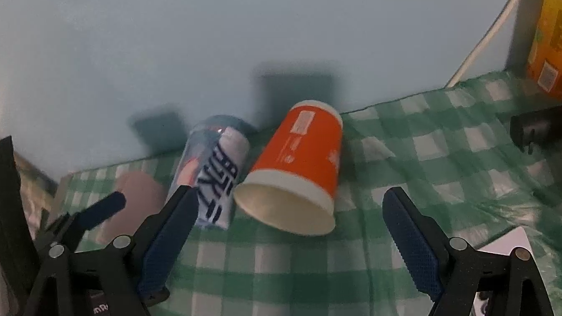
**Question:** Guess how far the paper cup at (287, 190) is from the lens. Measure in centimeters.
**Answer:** I'd say 17.2 cm.

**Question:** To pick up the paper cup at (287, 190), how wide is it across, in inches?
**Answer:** Probably around 2.7 in.

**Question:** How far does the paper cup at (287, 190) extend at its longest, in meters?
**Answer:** About 0.117 m.

